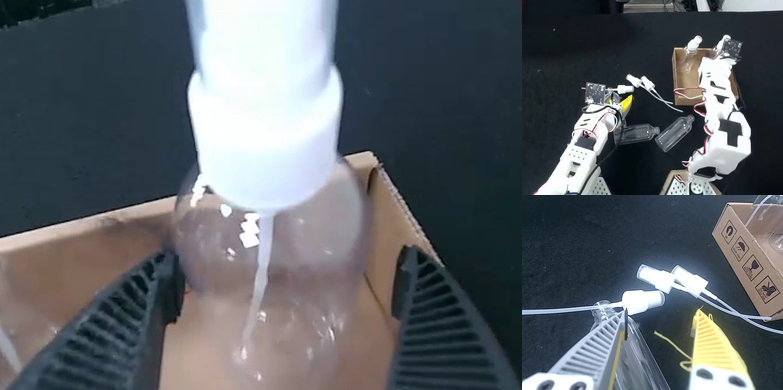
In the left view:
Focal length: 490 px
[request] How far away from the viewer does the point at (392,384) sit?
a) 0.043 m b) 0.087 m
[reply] b)
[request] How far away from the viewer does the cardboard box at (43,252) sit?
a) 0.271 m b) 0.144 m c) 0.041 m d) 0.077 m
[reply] b)
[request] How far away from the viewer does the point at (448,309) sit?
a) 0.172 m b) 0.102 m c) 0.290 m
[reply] b)
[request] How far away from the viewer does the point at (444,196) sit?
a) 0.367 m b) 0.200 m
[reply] b)
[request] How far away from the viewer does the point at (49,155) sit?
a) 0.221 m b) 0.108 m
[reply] a)
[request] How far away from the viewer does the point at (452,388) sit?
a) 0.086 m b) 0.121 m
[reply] a)
